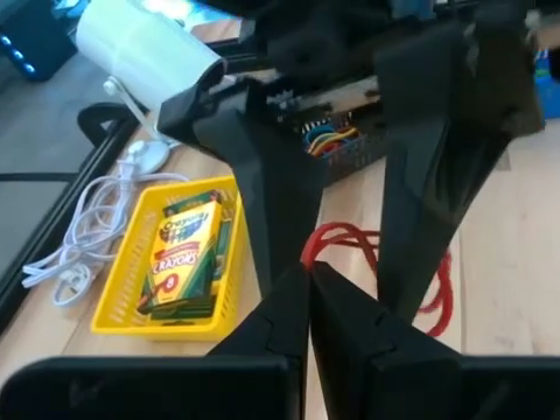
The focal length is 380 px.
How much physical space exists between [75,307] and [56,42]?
3486 millimetres

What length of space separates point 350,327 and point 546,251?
0.292 m

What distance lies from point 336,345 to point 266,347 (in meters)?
0.021

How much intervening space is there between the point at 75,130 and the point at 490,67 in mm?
2751

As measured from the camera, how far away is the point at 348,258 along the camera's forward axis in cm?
33.6

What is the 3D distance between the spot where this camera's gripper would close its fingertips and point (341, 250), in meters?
0.238

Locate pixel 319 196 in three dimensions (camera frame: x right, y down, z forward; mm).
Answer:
(17, -6, 164)

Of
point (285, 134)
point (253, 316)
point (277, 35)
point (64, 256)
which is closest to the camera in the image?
point (253, 316)

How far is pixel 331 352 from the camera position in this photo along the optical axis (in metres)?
0.079

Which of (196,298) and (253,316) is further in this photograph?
(196,298)

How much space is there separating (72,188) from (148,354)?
10.73 inches

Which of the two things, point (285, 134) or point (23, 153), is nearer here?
point (285, 134)

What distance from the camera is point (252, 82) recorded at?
0.149 m

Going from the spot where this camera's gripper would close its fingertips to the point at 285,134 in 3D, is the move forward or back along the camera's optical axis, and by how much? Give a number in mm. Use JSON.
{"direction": "forward", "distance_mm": 46}

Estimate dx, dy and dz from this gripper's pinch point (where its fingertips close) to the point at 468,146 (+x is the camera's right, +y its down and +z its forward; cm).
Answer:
(4.9, -4.0, 0.7)

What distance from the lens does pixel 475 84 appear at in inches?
3.99

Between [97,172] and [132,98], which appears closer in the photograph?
[132,98]

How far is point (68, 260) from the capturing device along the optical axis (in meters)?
0.373

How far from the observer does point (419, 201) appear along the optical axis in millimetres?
100

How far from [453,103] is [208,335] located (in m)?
0.242

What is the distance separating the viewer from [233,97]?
15.0 centimetres

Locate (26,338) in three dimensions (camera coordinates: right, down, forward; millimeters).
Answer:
(-263, 134, 384)

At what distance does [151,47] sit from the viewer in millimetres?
424

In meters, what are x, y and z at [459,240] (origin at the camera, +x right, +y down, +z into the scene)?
(0.149, 0.026, 0.315)

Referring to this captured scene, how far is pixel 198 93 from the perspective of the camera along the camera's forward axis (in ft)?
0.517

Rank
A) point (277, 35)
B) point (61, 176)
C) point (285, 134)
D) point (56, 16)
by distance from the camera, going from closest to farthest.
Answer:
point (277, 35) → point (285, 134) → point (61, 176) → point (56, 16)

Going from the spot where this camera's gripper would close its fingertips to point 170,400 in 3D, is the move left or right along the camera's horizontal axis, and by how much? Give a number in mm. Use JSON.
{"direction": "left", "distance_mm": 19}
